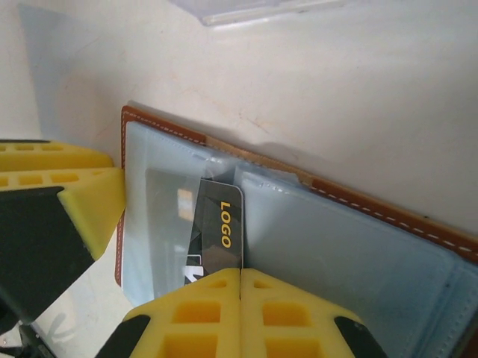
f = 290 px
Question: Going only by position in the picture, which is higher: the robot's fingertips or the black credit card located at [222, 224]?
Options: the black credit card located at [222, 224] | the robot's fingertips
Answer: the black credit card located at [222, 224]

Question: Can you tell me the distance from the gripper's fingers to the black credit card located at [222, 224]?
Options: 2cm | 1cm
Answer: 2cm

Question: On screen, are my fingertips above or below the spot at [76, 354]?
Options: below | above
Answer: above

